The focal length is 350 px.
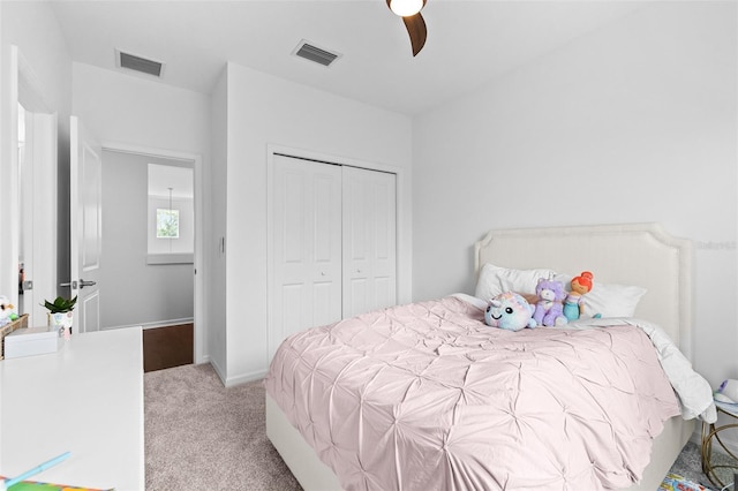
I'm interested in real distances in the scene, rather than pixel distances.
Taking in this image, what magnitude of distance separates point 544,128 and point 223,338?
313 cm

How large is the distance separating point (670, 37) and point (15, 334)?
3564 mm

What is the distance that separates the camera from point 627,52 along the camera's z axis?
233 cm

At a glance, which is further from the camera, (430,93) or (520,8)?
(430,93)

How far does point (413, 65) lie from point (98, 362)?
2898mm

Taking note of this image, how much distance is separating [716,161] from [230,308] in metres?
3.39

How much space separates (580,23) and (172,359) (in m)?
4.57

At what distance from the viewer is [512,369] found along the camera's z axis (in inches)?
48.3

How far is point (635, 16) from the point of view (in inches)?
90.1

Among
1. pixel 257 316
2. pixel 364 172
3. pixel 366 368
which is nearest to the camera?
pixel 366 368

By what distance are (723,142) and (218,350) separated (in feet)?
12.5

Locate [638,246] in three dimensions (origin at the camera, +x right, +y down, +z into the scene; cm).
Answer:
(170, 0, 223)

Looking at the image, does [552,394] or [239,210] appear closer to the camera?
[552,394]

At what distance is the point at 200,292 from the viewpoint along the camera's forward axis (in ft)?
11.2

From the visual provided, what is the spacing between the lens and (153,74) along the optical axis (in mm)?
3066

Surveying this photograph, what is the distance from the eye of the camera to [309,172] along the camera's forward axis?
134 inches

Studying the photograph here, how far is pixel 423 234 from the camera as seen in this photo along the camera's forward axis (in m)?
3.93

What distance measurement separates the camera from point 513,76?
3.00 m

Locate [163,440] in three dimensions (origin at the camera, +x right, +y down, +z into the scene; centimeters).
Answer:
(-121, 115, 207)

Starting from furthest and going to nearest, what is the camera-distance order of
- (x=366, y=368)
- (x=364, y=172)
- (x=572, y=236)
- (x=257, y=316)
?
(x=364, y=172) > (x=257, y=316) > (x=572, y=236) > (x=366, y=368)

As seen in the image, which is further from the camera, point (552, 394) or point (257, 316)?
point (257, 316)

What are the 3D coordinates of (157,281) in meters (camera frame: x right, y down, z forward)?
(-3.00, 0.52, 5.01)

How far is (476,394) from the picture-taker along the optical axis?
3.64 feet
